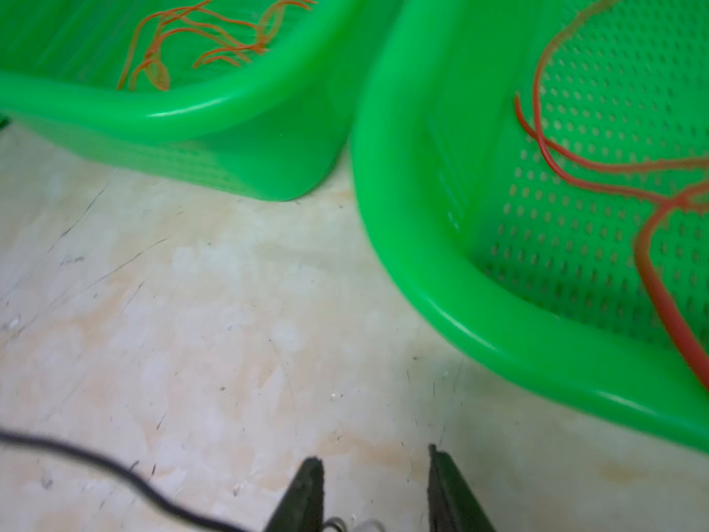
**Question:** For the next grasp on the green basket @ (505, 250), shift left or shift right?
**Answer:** My answer: right.

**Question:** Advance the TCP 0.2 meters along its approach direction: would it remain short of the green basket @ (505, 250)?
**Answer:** no

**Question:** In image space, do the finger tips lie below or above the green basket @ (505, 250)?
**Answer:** The finger tips appear below the green basket @ (505, 250) in the picture.

